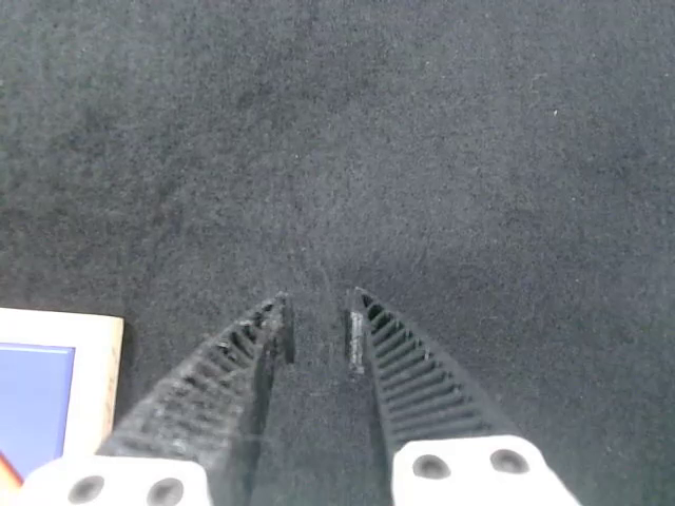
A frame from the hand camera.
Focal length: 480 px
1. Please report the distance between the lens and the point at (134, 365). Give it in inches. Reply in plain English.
That's 6.0 inches.
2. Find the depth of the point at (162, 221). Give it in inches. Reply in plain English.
Its depth is about 6.2 inches.
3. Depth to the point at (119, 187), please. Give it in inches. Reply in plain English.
The camera is 6.2 inches from the point at (119, 187).
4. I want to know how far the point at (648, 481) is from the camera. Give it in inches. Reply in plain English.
Looks like 6.2 inches.
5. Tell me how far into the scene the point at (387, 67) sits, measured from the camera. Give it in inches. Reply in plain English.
It's 6.5 inches away.
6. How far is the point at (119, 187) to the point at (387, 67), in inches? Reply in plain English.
I'd say 3.9 inches.
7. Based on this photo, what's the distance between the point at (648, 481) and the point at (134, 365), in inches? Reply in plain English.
My estimate is 6.8 inches.
